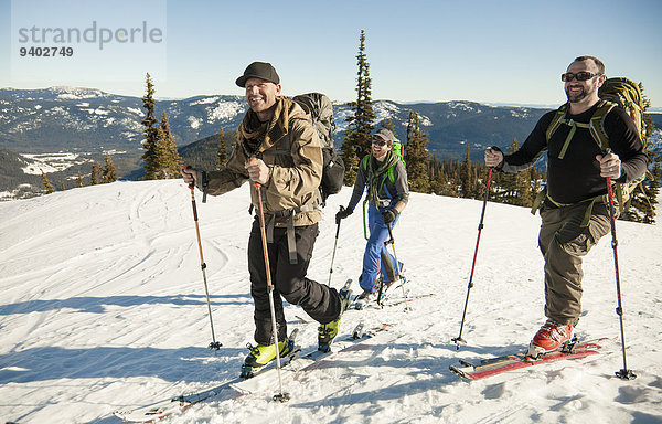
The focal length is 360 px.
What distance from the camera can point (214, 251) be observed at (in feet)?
33.6

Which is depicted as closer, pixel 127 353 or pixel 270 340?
pixel 270 340

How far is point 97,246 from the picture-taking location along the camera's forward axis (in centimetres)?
1023

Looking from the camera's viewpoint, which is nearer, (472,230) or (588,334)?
(588,334)

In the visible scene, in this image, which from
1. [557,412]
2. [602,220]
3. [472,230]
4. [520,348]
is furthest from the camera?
[472,230]

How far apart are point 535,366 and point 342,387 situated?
1.91 metres

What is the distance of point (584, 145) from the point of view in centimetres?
345

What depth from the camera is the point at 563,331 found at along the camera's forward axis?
12.4 ft

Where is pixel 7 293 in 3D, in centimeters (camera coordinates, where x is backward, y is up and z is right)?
(-745, -166, -664)

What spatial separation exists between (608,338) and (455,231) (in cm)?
933

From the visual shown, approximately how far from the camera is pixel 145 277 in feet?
27.0

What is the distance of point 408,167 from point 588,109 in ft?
131

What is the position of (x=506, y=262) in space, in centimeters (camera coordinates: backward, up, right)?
(-982, -136, 476)

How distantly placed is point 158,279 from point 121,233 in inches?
171

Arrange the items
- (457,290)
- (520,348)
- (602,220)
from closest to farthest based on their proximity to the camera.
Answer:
1. (602,220)
2. (520,348)
3. (457,290)

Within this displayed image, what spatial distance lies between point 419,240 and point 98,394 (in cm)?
984

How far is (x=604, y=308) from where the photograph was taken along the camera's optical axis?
19.4 feet

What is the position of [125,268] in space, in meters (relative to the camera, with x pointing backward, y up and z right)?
(-8.80, -1.38, -4.99)

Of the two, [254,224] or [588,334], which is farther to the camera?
[588,334]

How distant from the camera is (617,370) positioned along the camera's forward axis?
3.46 m

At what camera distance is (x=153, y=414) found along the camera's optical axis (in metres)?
3.30

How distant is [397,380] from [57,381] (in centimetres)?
392

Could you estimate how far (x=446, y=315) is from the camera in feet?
18.7
